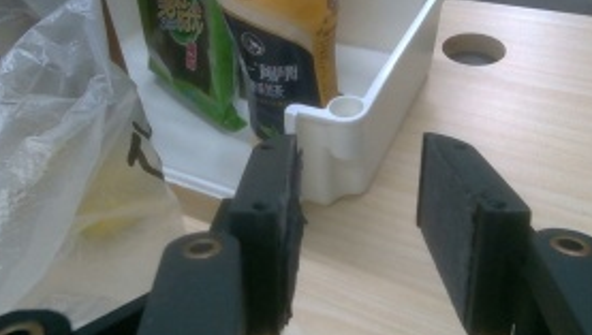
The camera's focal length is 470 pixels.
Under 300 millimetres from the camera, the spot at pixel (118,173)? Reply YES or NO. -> YES
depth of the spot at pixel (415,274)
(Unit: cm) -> Looks like 24 centimetres.
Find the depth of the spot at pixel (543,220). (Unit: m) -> That's 0.25 metres.
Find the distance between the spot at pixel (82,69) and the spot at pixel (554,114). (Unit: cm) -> I get 30 centimetres.
